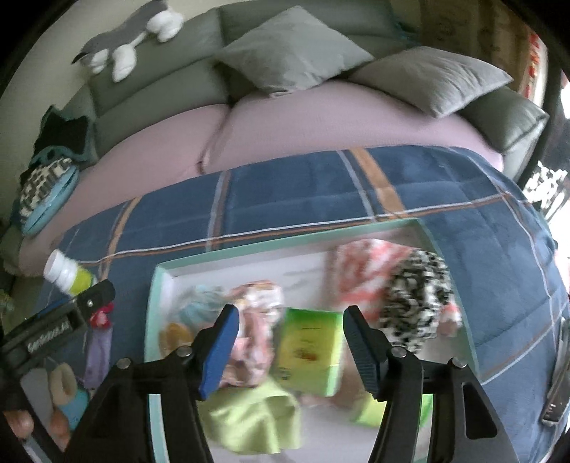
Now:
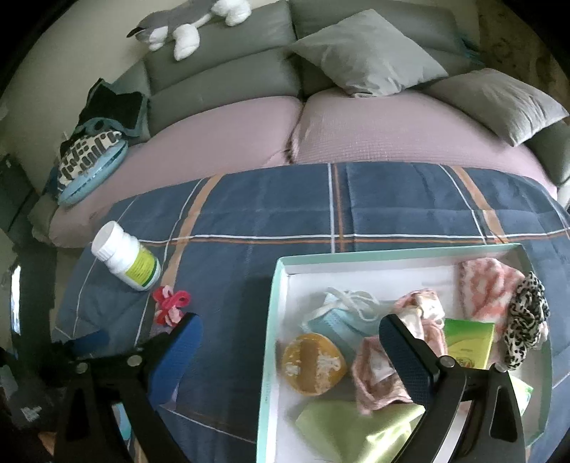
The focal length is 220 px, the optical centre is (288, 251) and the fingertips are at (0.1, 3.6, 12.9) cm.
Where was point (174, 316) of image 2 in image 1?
[101, 319]
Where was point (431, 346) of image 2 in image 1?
[250, 334]
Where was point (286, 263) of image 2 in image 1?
[165, 268]
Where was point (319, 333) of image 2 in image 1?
[182, 324]
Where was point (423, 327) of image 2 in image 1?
[244, 316]
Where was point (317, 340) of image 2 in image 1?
[178, 330]
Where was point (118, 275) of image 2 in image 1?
[65, 292]
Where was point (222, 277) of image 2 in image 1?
[133, 284]
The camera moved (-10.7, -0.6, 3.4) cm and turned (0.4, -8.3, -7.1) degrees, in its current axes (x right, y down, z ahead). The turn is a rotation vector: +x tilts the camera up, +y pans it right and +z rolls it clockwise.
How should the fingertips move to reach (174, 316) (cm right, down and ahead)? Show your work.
Match in image 1: (101, 319)
Lens distortion: too large to triangulate
Depth ≈ 20.2 cm
Right of the camera ≈ -12.1 cm
Down from the camera ≈ 6.9 cm
Offset = (right, down, depth) − fingertips = (-12.1, 6.9, 20.2) − (0.1, 3.6, 12.9) = (-12.2, 3.3, 7.3) cm
Is that point where the fingertips would close? no
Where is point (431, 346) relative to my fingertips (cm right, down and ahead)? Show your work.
Match in image 1: (250, 334)
Lens distortion: too large to triangulate
Depth ≈ 11.2 cm
Right of the camera ≈ 9.4 cm
Down from the camera ≈ 6.2 cm
Offset = (right, down, depth) − fingertips = (9.4, 6.2, 11.2) − (0.1, 3.6, 12.9) = (9.3, 2.6, -1.7) cm
Is that point where the fingertips would close? no
